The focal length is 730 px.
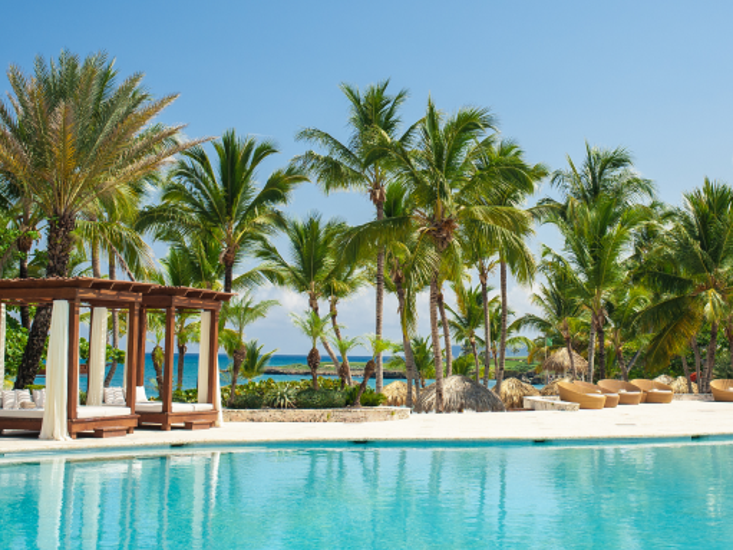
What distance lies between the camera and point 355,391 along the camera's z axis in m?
16.6

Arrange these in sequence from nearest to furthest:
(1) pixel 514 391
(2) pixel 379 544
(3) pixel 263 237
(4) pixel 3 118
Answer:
(2) pixel 379 544, (4) pixel 3 118, (3) pixel 263 237, (1) pixel 514 391

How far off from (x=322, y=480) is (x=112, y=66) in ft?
36.3

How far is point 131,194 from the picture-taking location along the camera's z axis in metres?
16.7

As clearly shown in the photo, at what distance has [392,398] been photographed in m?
24.9

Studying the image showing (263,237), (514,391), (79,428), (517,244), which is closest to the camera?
(79,428)

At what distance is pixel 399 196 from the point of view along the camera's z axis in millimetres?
20335

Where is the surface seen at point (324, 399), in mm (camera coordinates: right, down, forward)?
(-905, 2711, 15873)

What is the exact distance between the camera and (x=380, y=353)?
17621mm

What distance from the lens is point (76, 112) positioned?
545 inches

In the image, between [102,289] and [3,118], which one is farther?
[3,118]

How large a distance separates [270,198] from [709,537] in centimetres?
1440

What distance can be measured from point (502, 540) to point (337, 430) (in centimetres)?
712

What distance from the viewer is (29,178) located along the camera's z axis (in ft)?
44.6

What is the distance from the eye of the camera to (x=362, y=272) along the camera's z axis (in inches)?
973

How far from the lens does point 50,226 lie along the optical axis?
13890 mm

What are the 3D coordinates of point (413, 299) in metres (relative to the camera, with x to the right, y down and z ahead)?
(1.23, 0.63, 19.00)

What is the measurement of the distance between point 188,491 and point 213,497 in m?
0.43

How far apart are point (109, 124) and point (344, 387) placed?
30.5 ft

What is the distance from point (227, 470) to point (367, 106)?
12.6 metres

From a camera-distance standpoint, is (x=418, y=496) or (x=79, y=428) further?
(x=79, y=428)

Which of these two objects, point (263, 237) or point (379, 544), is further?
point (263, 237)

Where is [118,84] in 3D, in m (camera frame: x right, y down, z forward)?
(-5.33, -4.09, 15.60)
